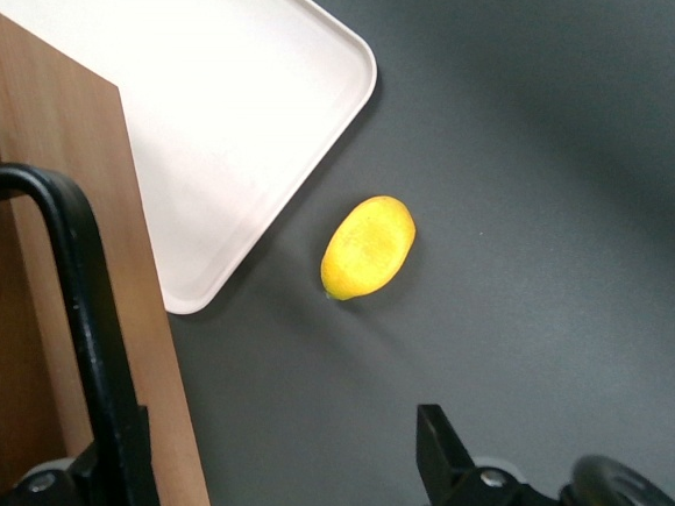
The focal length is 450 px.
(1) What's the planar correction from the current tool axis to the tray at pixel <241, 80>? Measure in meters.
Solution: 0.047 m to the left and 0.171 m up.
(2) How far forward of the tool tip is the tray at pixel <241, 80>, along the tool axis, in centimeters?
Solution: 23.8 cm.
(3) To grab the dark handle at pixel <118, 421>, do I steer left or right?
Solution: Left.
